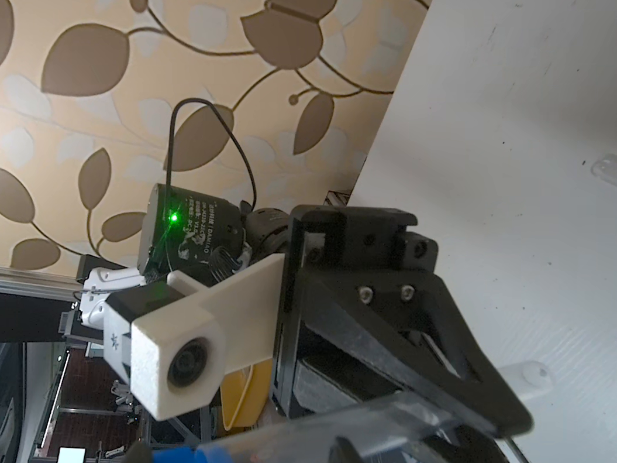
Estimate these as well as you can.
Report the depth value at the spot at column 501, row 91. [cm] Round it. Leave out the unit. 46
Need the closer of the spot at column 41, row 18 and the spot at column 600, row 194 to the camera. spot at column 600, row 194
Distance between the spot at column 566, row 16 and the spot at column 435, row 319 please
[cm] Round it. Leave out the unit. 37
Which would the camera see as farther away: the spot at column 286, row 343 or the spot at column 566, row 16? spot at column 566, row 16
Compute the depth of the spot at column 566, row 414 in camera coordinates. [cm] Round it. Leave out the unit. 35
